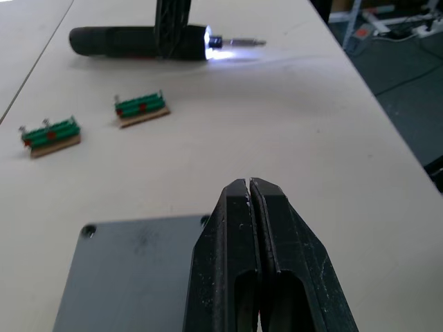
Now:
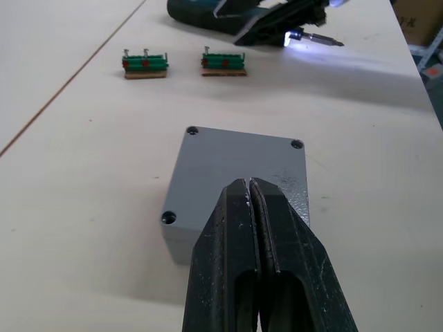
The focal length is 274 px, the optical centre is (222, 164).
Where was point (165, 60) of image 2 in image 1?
[73, 124]
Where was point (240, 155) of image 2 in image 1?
[165, 253]
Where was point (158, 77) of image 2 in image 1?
[72, 145]
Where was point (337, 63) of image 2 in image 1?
[264, 69]
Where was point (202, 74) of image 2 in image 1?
[121, 126]
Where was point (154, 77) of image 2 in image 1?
[66, 147]
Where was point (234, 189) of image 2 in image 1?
on the gripper
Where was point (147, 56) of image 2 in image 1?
[49, 127]
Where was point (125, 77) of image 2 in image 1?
[32, 156]
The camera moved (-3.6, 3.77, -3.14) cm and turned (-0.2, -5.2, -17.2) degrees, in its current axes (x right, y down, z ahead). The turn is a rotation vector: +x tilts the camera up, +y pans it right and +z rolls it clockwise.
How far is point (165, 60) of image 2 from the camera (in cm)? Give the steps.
Same point in image 1: (73, 124)
Lens distortion: small
With the camera's turn undone = (73, 124) rotated by (0.2, 5.2, 17.2) degrees = (121, 88)
Shift in x = 121 - 165 = -44 px
Pixels from centre = 121 - 222 = -101 px
Depth = (focal length * move right - pixels from centre * move ahead) / shift = (274 * (-3.6) - (-101) * (-3.14)) / (-44) = (-986.4 - 317.14) / (-44) = -1303.54 / (-44) = 29.6 cm
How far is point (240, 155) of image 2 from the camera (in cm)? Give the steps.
Same point in image 1: (165, 253)
Lens distortion: small
With the camera's turn undone = (165, 253) rotated by (0.2, 5.2, 17.2) degrees = (167, 234)
Shift in y = 234 - 155 = 79 px
Pixels from centre = 234 - 164 = 70 px
Depth = (focal length * move down - pixels from centre * move ahead) / shift = (274 * 3.77 - 70 * (-3.14)) / 79 = (1032.98 - (-219.8)) / 79 = 1252.78 / 79 = 15.9 cm
